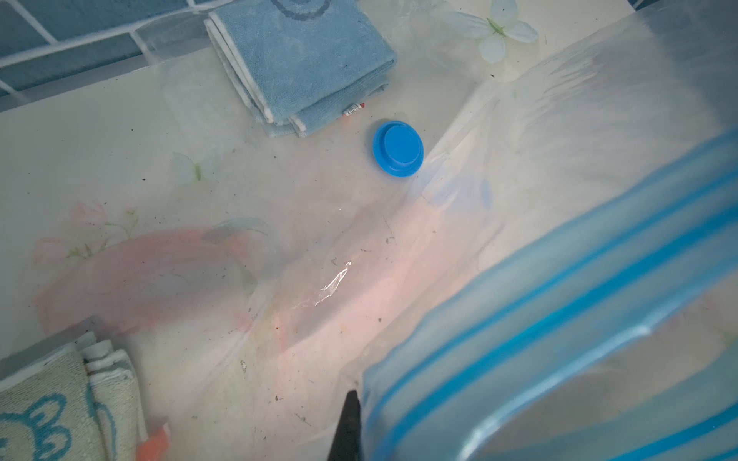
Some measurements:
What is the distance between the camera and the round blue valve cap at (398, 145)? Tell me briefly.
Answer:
In camera coordinates, the round blue valve cap at (398, 145) has a depth of 25.2 cm.
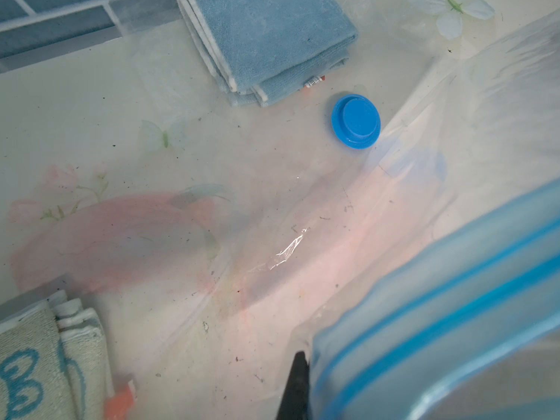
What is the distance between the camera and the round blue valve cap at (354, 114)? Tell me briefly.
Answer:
In camera coordinates, the round blue valve cap at (354, 114) has a depth of 25.4 cm.
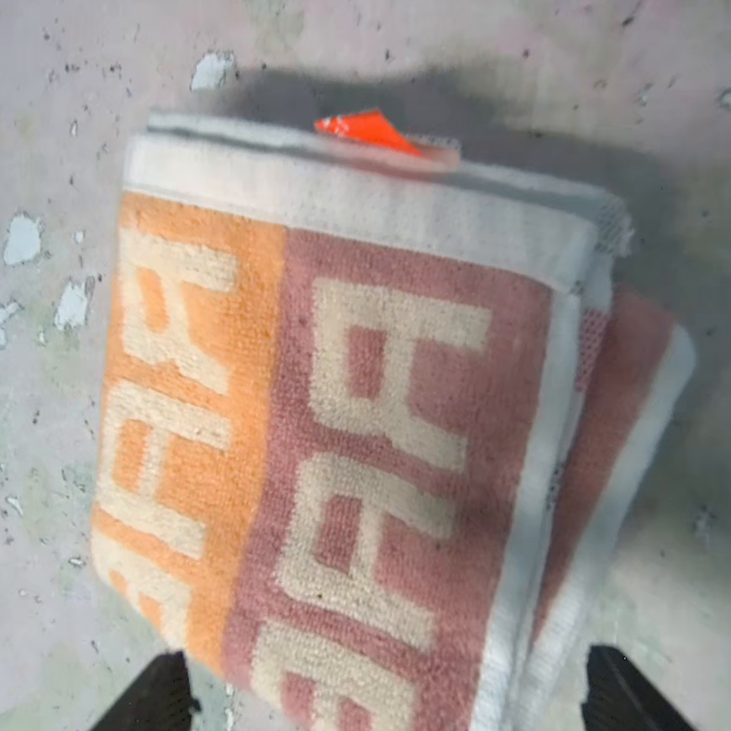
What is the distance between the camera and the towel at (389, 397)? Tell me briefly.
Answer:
In camera coordinates, the towel at (389, 397) has a depth of 12.7 cm.
